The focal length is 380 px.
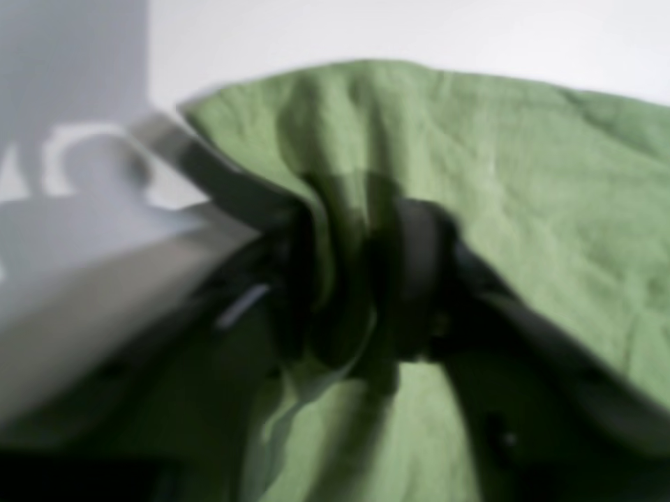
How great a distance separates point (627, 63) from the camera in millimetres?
138

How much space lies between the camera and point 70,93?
0.096 metres

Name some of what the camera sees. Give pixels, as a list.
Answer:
- green cloth (571, 210)

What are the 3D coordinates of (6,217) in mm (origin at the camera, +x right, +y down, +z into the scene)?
(-79, -8, 96)

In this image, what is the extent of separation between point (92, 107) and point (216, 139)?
0.096ft

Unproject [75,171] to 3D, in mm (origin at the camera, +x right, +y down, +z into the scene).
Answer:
(-64, -20, 98)

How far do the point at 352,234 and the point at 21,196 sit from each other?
8.1 centimetres

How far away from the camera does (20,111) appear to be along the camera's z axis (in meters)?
0.094

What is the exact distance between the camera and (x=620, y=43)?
13.7 centimetres

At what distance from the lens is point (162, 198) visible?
0.103 meters

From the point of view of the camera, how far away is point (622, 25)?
13.6 cm

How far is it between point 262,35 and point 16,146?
0.066 m

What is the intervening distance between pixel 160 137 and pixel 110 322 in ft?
0.166

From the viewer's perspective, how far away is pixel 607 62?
136 millimetres

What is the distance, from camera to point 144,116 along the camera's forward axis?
3.96 inches
